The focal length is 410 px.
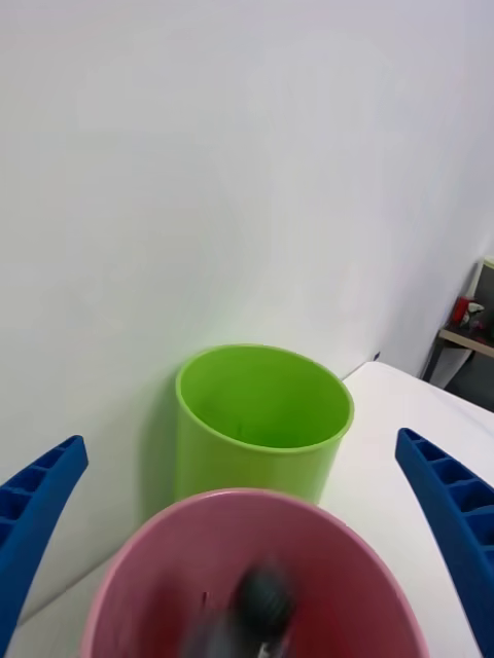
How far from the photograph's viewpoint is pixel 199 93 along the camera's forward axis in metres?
0.28

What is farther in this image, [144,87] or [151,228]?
[151,228]

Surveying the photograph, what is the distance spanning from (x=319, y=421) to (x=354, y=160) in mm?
307

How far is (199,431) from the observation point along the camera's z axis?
0.33 meters

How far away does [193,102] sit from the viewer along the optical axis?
282mm

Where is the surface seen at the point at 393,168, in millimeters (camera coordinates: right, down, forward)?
(209, -231, 568)

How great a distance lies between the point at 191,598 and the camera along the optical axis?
290mm

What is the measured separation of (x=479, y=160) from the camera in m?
0.88

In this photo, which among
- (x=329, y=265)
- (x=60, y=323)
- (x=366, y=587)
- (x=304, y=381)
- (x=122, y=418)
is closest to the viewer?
(x=366, y=587)

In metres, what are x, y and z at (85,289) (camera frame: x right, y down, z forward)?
(-0.110, -0.029, 0.279)

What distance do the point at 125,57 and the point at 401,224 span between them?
1.842 feet

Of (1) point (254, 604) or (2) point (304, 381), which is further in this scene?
(2) point (304, 381)

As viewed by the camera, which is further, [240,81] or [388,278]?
[388,278]

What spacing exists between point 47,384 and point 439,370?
1.55 m

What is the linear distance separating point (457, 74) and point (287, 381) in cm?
53.9

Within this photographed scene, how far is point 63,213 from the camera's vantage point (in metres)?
0.24

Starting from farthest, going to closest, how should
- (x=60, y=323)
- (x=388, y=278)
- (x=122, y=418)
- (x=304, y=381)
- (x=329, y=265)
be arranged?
(x=388, y=278) → (x=329, y=265) → (x=304, y=381) → (x=122, y=418) → (x=60, y=323)

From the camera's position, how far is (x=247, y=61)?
11.88 inches

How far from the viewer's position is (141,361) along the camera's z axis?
0.35m

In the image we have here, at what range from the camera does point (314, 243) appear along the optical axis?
1.605ft

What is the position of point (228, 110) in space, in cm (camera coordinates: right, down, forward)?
(-1.3, -17.0, 30.9)

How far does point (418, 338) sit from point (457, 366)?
37.17 inches

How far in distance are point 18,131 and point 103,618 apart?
0.25 meters
